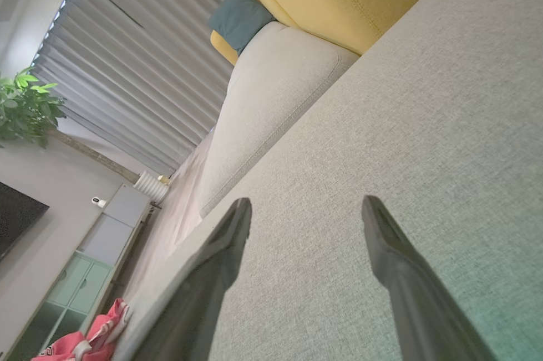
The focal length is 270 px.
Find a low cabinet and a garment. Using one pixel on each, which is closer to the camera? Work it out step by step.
Low cabinet: pixel (97, 251), depth ≈ 227.4 cm
Garment: pixel (85, 342), depth ≈ 41.0 cm
Comparison: 41.0 < 227.4
Closer to the camera: garment
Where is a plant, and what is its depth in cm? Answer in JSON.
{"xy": [20, 109], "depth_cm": 262.4}
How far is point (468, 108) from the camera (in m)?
0.175
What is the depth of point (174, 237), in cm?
203.5
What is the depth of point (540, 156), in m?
0.131
